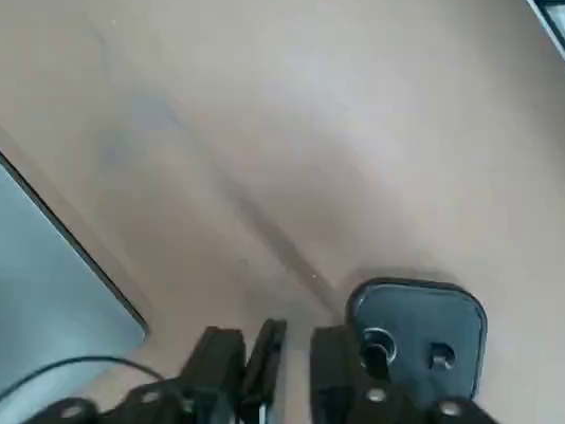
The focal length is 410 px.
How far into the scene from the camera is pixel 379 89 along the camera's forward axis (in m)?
0.34

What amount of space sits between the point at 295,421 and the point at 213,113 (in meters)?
0.30

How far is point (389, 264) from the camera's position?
14.27 inches

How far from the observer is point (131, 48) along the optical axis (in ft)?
1.19

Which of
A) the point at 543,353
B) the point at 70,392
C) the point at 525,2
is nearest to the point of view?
the point at 525,2

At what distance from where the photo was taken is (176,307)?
1.286 ft

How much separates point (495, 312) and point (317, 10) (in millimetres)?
306

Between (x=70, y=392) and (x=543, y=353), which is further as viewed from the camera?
(x=70, y=392)

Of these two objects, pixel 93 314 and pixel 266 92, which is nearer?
pixel 266 92

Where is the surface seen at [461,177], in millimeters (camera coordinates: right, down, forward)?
(154, -30, 344)

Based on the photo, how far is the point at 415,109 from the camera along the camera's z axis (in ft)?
1.12

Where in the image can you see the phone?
[265, 379]

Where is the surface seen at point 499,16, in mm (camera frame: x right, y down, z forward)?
(176, -159, 323)

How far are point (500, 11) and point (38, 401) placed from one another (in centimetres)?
55.6

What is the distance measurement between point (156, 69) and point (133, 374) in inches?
11.45

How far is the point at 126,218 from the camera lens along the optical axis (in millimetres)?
384

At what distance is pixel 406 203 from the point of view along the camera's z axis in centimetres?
35.3

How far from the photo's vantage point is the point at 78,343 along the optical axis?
1.308 ft
